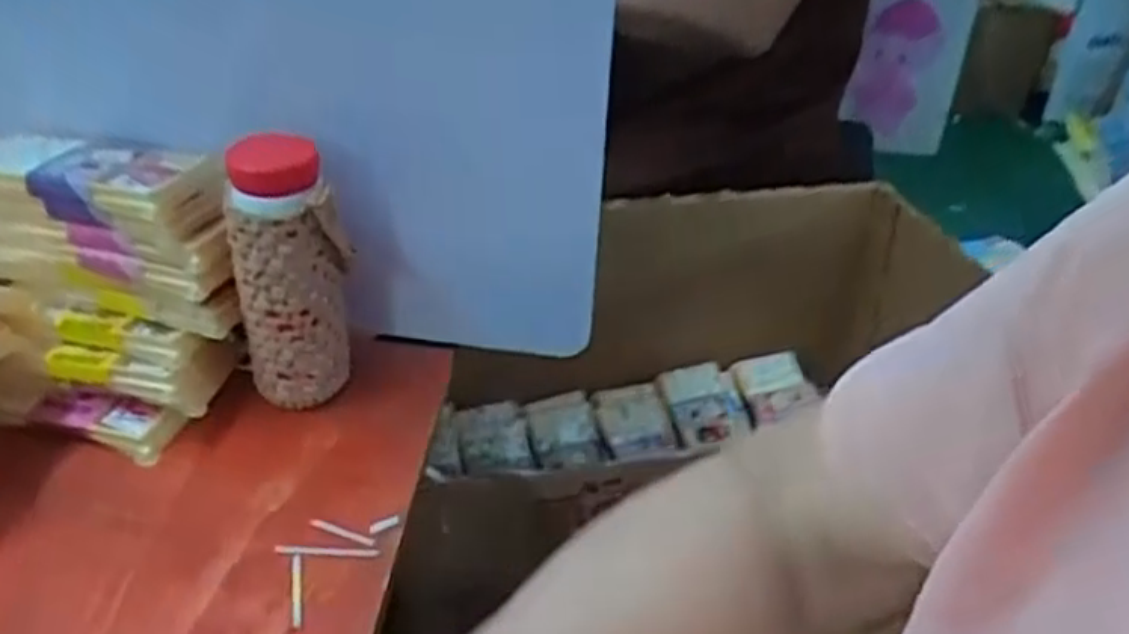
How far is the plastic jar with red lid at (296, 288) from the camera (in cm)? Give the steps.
Opposite edges: (270, 132), (318, 405)
Real size ≈ 15.9 cm
Apparent size = √((318 − 270)² + (405 − 132)²) = 277 px
Focal length ≈ 970 px
Distance from the camera = focal length × real size / apparent size = 970 × 15.9 / 277 = 55.7 cm
